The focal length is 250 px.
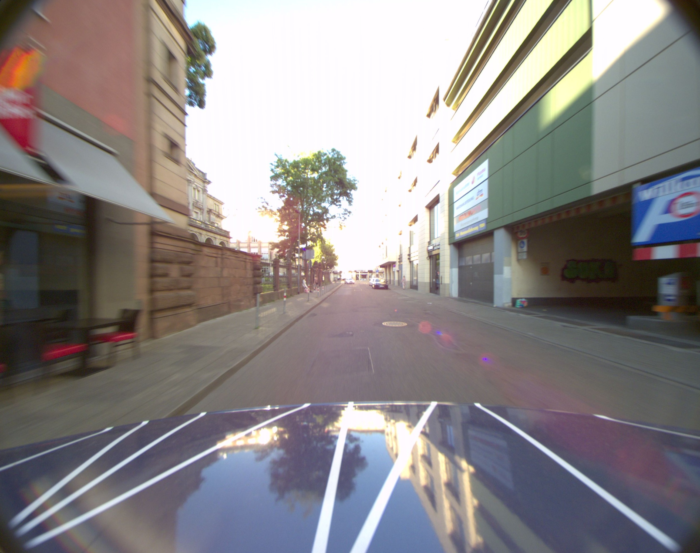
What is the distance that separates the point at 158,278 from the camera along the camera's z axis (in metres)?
5.66

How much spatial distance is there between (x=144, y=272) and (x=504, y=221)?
538 inches

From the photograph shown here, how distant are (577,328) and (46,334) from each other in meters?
12.8

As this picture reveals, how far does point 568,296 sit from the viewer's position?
12.2 metres

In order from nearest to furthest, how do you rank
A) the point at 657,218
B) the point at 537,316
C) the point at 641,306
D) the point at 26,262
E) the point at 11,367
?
the point at 11,367 → the point at 26,262 → the point at 657,218 → the point at 537,316 → the point at 641,306

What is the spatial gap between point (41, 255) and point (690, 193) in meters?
13.1

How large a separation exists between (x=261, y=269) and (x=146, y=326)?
672cm

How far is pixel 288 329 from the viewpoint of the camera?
8.00 m

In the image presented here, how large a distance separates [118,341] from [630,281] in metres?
19.5

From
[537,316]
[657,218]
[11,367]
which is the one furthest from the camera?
[537,316]

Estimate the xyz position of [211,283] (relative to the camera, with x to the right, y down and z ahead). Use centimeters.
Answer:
(-461, 15, 812)

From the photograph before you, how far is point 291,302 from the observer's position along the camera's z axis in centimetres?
1497

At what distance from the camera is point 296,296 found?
19.2 metres

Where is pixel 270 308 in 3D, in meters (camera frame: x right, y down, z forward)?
(-3.98, 1.44, 12.14)

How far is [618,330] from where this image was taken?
7.30 meters

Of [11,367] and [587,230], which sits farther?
[587,230]

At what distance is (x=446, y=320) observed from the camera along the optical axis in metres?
9.87

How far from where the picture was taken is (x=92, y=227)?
4225mm

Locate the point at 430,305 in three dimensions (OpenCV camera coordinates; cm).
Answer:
(481, 159, 1502)

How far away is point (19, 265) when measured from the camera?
4.45 metres

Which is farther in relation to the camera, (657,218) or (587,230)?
(587,230)

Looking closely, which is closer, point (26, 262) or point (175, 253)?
point (26, 262)

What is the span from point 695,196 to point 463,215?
11079mm
